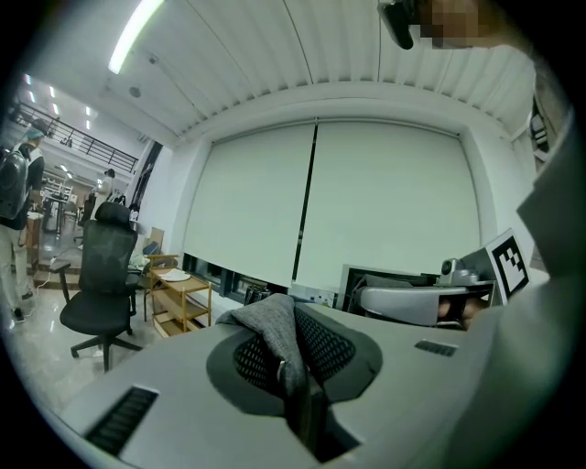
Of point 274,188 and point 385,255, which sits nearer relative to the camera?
point 385,255

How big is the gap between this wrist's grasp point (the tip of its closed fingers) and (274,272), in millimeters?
1146

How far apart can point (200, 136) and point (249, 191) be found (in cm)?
158.0

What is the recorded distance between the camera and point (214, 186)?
1.65 m

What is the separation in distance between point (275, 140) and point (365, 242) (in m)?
1.48

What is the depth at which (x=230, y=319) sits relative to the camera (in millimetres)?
78

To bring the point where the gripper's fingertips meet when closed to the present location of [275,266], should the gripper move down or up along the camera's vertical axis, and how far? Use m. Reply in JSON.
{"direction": "down", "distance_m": 0.228}

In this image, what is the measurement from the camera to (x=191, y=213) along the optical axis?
173.3cm

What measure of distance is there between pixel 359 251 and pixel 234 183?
4.979ft

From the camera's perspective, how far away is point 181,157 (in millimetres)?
1830

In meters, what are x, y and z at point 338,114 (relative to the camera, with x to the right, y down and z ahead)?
(0.486, -1.319, 1.189)

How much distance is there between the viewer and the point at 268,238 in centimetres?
127.2

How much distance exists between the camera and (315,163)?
125.5cm

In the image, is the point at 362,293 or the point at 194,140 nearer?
the point at 362,293

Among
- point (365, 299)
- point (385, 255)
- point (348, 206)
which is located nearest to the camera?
point (365, 299)

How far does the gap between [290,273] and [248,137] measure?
1.81 metres

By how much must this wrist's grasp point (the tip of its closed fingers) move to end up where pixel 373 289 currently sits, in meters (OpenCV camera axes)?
(0.071, 0.002, 0.012)

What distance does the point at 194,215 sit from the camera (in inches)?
66.98

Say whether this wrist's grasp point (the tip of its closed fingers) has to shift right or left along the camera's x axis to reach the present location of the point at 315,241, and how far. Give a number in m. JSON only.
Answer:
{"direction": "right", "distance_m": 0.174}

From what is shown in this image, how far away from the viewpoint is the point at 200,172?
5.896 ft

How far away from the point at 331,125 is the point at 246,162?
3.524 feet

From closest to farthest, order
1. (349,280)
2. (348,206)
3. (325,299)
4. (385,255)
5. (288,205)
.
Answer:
(349,280), (385,255), (348,206), (288,205), (325,299)

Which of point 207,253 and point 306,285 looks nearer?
point 306,285

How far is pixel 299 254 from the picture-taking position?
3.852 feet

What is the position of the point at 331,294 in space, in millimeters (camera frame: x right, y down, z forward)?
(406, 638, 1379)

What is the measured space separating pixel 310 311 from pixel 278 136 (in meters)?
1.83

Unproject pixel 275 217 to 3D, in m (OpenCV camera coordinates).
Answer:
(-0.174, -0.161, 1.283)
